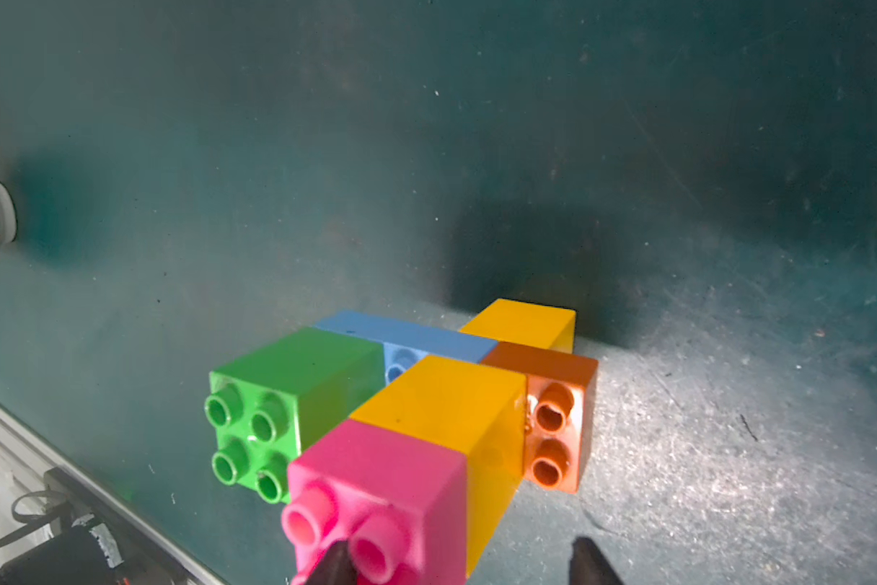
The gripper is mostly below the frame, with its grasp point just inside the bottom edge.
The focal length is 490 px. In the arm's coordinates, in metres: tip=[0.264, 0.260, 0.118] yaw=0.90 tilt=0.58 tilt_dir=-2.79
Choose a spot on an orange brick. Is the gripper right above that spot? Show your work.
Orange brick: pixel (552, 409)
Where the gripper would land: (452, 571)
Error right in the picture ≈ 0.005 m
Error up in the picture ≈ 0.016 m
Picture right, in the arm's axes = (cos(yaw), sin(yaw)) = (cos(0.90), sin(0.90)) = (0.622, 0.783)
Picture up, in the arm's axes = (-sin(yaw), cos(yaw)) = (-0.783, 0.622)
Move = error right × picture right + error up × picture up = 0.005 × (0.622, 0.783) + 0.016 × (-0.783, 0.622) = (-0.009, 0.014) m
Target = tip + move = (0.264, 0.260) + (-0.009, 0.014) = (0.255, 0.274) m
Distance to move = √((-0.009)² + 0.014²) = 0.017 m
Lined up (within 0.02 m)? 0.017 < 0.02, so yes
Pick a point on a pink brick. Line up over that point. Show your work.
Pink brick: pixel (384, 492)
Where the gripper would land: (452, 571)
Error right in the picture ≈ -0.009 m
Error up in the picture ≈ 0.017 m
Picture right, in the arm's axes = (cos(yaw), sin(yaw)) = (cos(0.90), sin(0.90)) = (0.622, 0.783)
Picture up, in the arm's axes = (-sin(yaw), cos(yaw)) = (-0.783, 0.622)
Move = error right × picture right + error up × picture up = -0.009 × (0.622, 0.783) + 0.017 × (-0.783, 0.622) = (-0.019, 0.004) m
Target = tip + move = (0.264, 0.260) + (-0.019, 0.004) = (0.245, 0.264) m
Distance to move = √((-0.019)² + 0.004²) = 0.019 m
Lined up to begin with (within 0.02 m)? 0.019 < 0.02, so yes
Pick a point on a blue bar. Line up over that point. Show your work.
Blue bar: pixel (405, 337)
Where the gripper would land: (452, 571)
Error right in the picture ≈ -0.048 m
Error up in the picture ≈ 0.026 m
Picture right, in the arm's axes = (cos(yaw), sin(yaw)) = (cos(0.90), sin(0.90)) = (0.622, 0.783)
Picture up, in the arm's axes = (-sin(yaw), cos(yaw)) = (-0.783, 0.622)
Move = error right × picture right + error up × picture up = -0.048 × (0.622, 0.783) + 0.026 × (-0.783, 0.622) = (-0.050, -0.021) m
Target = tip + move = (0.264, 0.260) + (-0.050, -0.021) = (0.214, 0.239) m
Distance to move = √((-0.050)² + (-0.021)²) = 0.054 m
Lined up to begin with (within 0.02 m)? 0.054 ≥ 0.02, so no
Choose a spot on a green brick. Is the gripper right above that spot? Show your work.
Green brick: pixel (286, 379)
Where the gripper would land: (452, 571)
Error right in the picture ≈ -0.062 m
Error up in the picture ≈ 0.021 m
Picture right, in the arm's axes = (cos(yaw), sin(yaw)) = (cos(0.90), sin(0.90)) = (0.622, 0.783)
Picture up, in the arm's axes = (-sin(yaw), cos(yaw)) = (-0.783, 0.622)
Move = error right × picture right + error up × picture up = -0.062 × (0.622, 0.783) + 0.021 × (-0.783, 0.622) = (-0.055, -0.035) m
Target = tip + move = (0.264, 0.260) + (-0.055, -0.035) = (0.209, 0.225) m
Distance to move = √((-0.055)² + (-0.035)²) = 0.065 m
Lined up (within 0.02 m)? 0.065 ≥ 0.02, so no
